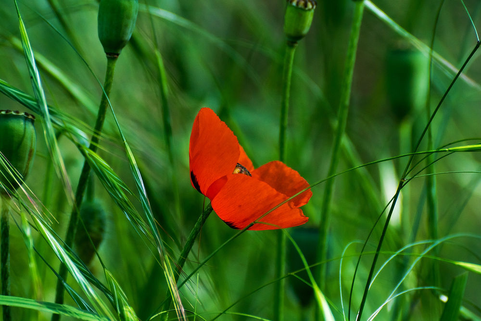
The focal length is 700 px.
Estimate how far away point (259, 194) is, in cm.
11.9
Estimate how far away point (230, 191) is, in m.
0.119
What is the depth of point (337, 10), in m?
0.217
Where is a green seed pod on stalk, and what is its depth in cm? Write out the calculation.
Location: (406, 81)
Endpoints: (403, 118), (407, 48)
Size in pixels = sqrt((407 - 403)**2 + (118 - 48)**2) = 70 px
Physical size ~ 2.0 cm
Depth = focal length * physical size / size in pixels = 700 * 2.0 / 70 = 20.0 cm
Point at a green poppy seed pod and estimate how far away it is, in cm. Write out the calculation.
Location: (297, 263)
Endpoints: (300, 304), (304, 227)
Size in pixels = sqrt((304 - 300)**2 + (304 - 227)**2) = 77 px
Physical size ~ 1.9 cm
Depth = focal length * physical size / size in pixels = 700 * 1.9 / 77 = 17.3 cm
